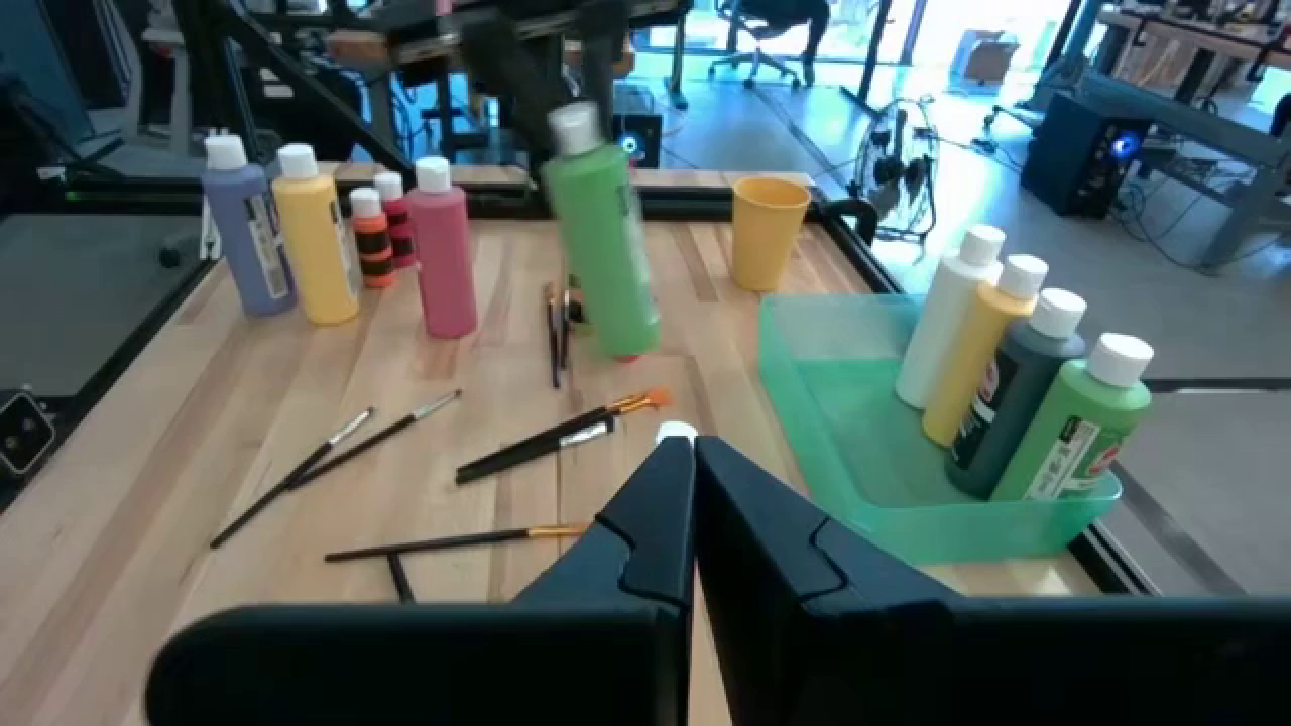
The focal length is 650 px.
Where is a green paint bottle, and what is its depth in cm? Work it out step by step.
Position in the image: (1096, 404)
Edge pixels: (1043, 499), (1131, 337)
Apparent size = sqrt((1131 - 1043)^2 + (499 - 337)^2) = 184 px
True size ≈ 11.3 cm
Distance from the camera = focal length * true size / apparent size = 650 * 11.3 / 184 = 39.9 cm
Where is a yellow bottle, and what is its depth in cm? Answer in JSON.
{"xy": [1001, 303], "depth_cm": 46.1}
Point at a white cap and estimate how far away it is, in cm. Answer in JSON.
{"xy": [1122, 353], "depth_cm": 36.9}
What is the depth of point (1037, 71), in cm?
464.0
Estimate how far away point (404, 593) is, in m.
0.392
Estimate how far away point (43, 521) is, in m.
0.420
